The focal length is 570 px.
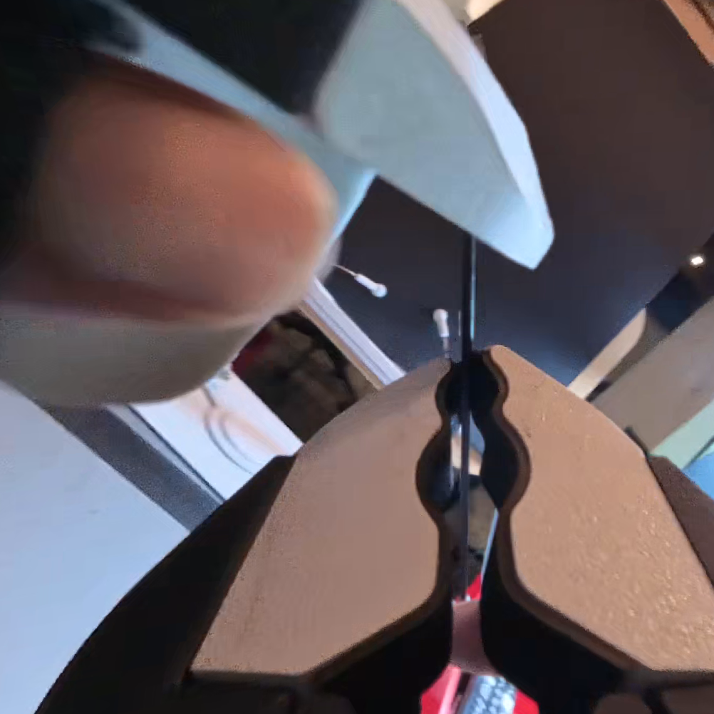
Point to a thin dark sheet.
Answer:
[468,425]

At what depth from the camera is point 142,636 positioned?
0.072 metres

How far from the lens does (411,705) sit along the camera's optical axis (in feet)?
0.235

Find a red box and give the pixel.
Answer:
[436,709]

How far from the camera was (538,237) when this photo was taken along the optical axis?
8.1 cm

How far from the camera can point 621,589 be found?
0.211 feet

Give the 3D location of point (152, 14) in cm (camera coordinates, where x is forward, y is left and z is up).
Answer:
(4.5, 1.3, 2.3)

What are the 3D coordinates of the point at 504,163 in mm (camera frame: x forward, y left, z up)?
(65, -18, 22)

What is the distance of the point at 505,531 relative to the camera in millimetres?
76

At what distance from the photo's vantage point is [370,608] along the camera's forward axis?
0.227 feet

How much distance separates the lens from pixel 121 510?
1.286 ft

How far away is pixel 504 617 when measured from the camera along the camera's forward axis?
0.069m
